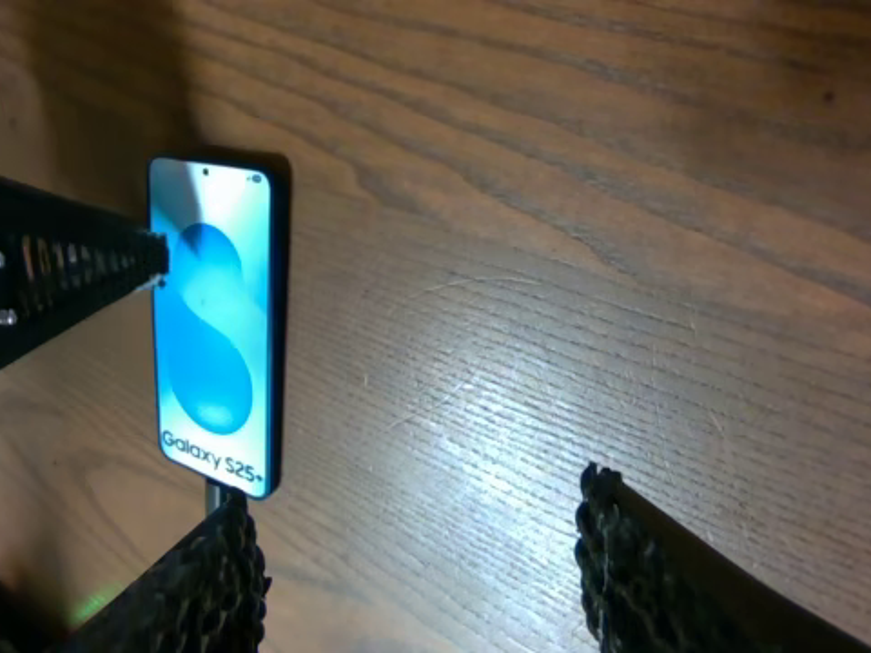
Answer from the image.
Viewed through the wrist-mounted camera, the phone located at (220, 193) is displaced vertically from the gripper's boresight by 1.8 centimetres up.
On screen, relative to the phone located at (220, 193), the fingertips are lower.
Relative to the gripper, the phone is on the left.
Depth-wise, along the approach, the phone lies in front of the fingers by 17.7 centimetres.
